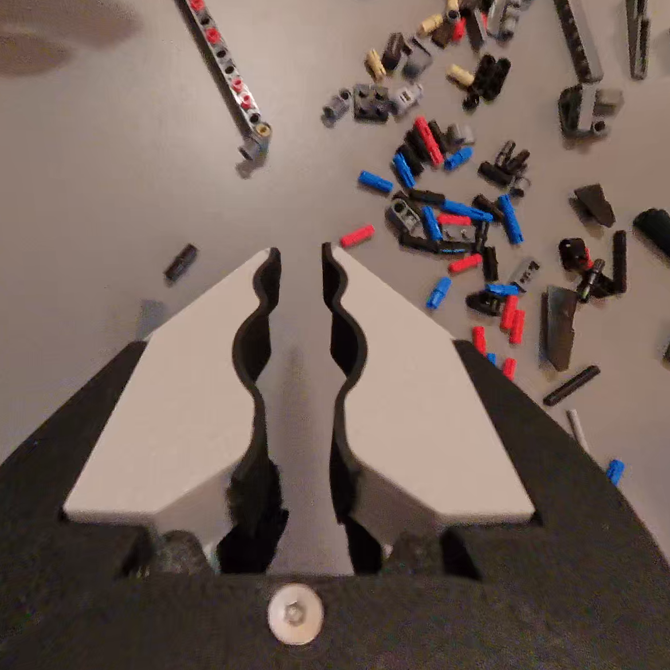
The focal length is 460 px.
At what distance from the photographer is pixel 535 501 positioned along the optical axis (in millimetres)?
70

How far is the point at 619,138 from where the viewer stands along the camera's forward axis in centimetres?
24.4

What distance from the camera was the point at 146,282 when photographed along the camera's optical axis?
178mm

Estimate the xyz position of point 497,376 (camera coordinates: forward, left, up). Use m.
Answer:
(0.090, -0.030, -0.007)

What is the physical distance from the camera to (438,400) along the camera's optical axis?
8.4 cm

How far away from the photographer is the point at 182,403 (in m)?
0.08

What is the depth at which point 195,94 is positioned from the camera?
18.8 centimetres

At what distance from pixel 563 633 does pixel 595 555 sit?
0.049 ft

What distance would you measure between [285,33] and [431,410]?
0.645ft

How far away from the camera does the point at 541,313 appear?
0.22 metres

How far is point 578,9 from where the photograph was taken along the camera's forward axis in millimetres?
235

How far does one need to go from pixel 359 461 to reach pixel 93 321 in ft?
0.46

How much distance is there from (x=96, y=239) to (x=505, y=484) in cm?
16.8

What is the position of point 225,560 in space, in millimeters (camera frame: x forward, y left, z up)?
(179, 42, -84)

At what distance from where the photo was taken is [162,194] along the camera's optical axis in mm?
182

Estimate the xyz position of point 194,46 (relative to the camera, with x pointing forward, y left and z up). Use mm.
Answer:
(189, 62, 127)

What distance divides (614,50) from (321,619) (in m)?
0.31
